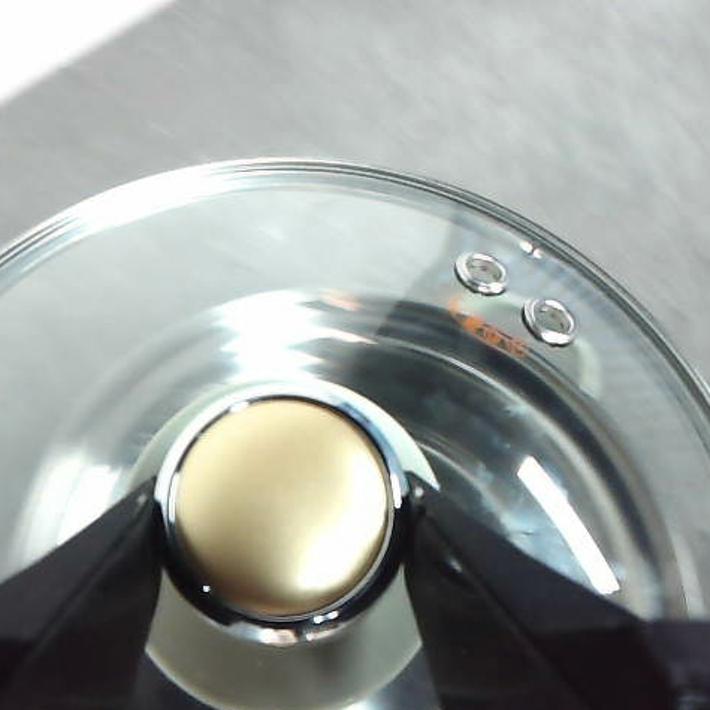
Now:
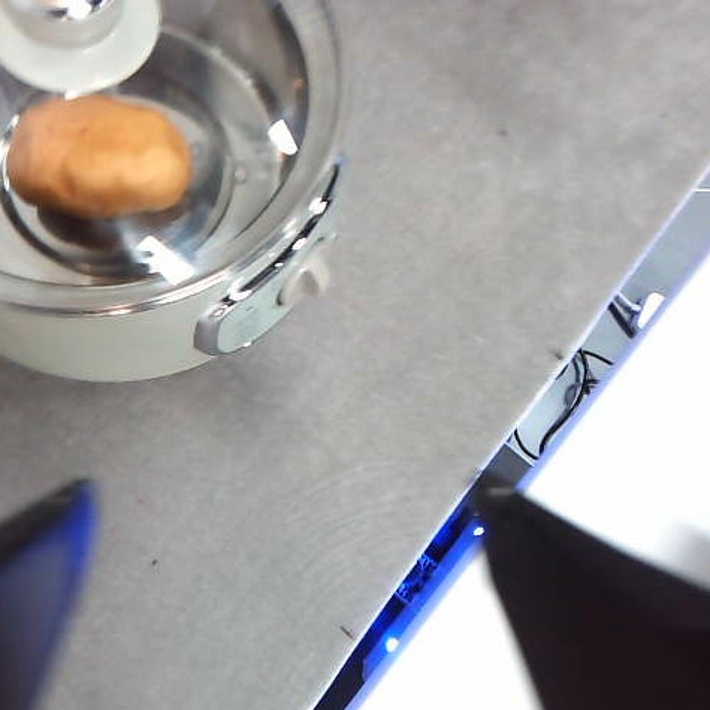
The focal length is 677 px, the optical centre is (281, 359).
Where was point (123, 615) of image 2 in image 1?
out of view
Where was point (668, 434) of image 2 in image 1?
out of view
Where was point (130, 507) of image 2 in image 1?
out of view
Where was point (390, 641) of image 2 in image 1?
out of view
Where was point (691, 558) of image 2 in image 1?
out of view
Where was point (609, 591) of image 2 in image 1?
on the gripper
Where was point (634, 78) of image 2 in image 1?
out of view
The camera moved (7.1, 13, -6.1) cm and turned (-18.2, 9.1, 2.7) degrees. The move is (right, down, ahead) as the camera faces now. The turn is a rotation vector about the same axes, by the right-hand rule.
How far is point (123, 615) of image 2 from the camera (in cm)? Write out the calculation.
Match in image 1: out of view, so can't triangulate
Estimated depth ≈ 38.6 cm
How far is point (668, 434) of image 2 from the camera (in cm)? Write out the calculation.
Match in image 1: out of view, so can't triangulate
Estimated depth ≈ 43.7 cm
